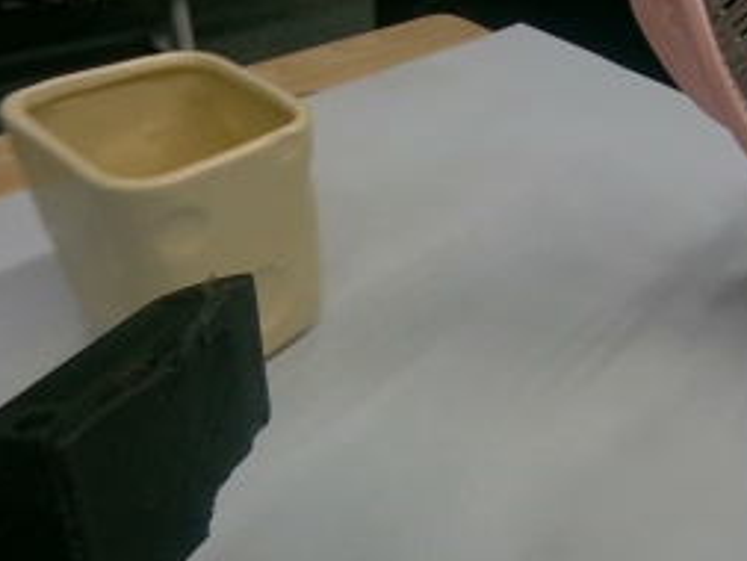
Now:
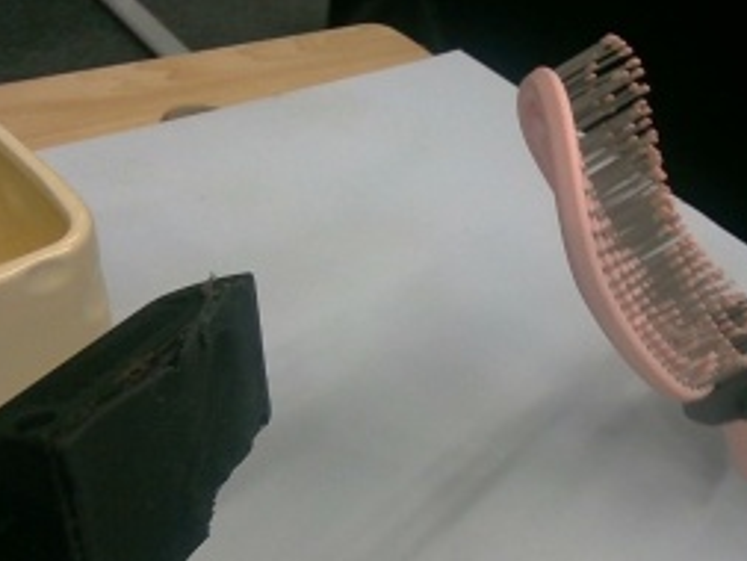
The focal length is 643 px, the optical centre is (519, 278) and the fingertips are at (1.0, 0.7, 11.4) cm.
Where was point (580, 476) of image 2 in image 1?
[702, 333]
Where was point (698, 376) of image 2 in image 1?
out of view
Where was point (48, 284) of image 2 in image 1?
[291, 154]
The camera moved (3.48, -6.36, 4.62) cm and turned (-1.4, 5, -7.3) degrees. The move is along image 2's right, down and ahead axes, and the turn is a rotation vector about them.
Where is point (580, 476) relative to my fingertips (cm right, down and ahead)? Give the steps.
Same point in image 1: (702, 333)
Lens distortion: small
With the camera's turn undone = (702, 333) rotated by (1.4, -5, 7.3) degrees = (635, 335)
Parallax in y = 335 - 476 = -141 px
Pixels from centre = 335 - 278 = 57 px
Depth = (focal length * move down - pixels from centre * move ahead) / parallax = (643 * (-6.36) - 57 * 4.62) / (-141) = (-4089.48 - 263.34) / (-141) = -4352.82 / (-141) = 30.9 cm
Right of the camera = (x - centre x) * depth / focal length = (580 - 519) * 30.9 / 643 = 2.9 cm
Down from the camera = (y - centre y) * depth / focal length = (476 - 278) * 30.9 / 643 = 9.5 cm
From the fingertips = (right, down, depth) - fingertips = (2.9, 9.5, 30.9) - (1.0, 0.7, 11.4) = (1.9, 8.8, 19.5) cm
Between the fingers? no
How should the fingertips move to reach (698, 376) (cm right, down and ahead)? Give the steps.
Same point in image 1: out of view, so can't triangulate
Depth by eye: about 21.4 cm
Right of the camera = (x - centre x) * depth / focal length = (698 - 519) * 21.4 / 643 = 6.0 cm
Down from the camera = (y - centre y) * depth / focal length = (376 - 278) * 21.4 / 643 = 3.3 cm
From the fingertips = (right, down, depth) - fingertips = (6.0, 3.3, 21.4) - (1.0, 0.7, 11.4) = (5.0, 2.6, 10.0) cm
Between the fingers? no
